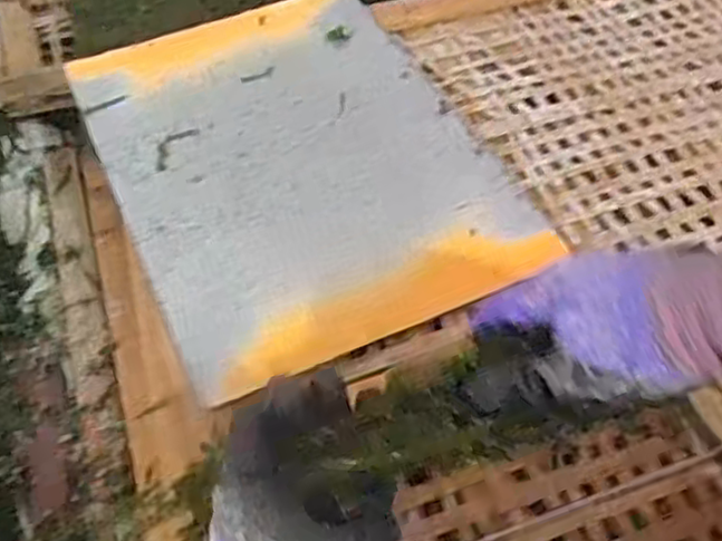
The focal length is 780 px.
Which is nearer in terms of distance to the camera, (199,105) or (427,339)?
(427,339)

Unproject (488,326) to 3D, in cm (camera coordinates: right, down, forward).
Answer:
(5.9, 2.6, 36.8)

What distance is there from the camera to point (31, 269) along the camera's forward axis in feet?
2.41

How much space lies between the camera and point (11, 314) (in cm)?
68.9

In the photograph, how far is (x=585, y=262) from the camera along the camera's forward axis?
343mm

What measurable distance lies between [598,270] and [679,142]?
372 millimetres

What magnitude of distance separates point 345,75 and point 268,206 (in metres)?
0.17

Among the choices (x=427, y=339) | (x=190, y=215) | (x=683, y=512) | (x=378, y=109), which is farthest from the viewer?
(x=378, y=109)

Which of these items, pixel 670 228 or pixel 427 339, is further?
pixel 670 228

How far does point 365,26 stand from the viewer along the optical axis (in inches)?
28.64

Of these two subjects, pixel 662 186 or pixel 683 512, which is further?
pixel 662 186

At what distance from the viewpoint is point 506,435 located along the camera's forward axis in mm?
360

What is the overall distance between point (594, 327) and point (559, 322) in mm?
16

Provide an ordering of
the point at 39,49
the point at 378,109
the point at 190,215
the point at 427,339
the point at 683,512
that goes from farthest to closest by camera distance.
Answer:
the point at 39,49 → the point at 378,109 → the point at 190,215 → the point at 427,339 → the point at 683,512

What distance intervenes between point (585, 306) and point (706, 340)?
4.8 centimetres

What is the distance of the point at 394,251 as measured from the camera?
567 millimetres

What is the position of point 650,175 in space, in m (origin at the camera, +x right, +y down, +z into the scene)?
(0.229, -0.076, 0.629)

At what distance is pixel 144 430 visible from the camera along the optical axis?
0.56 metres

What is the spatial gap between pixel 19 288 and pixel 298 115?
1.026ft

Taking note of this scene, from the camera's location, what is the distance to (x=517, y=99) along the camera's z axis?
0.68 meters

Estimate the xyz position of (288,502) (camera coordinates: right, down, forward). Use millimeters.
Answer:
(-32, 102, 340)

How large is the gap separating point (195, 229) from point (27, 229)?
0.28 meters

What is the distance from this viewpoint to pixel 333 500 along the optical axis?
356mm
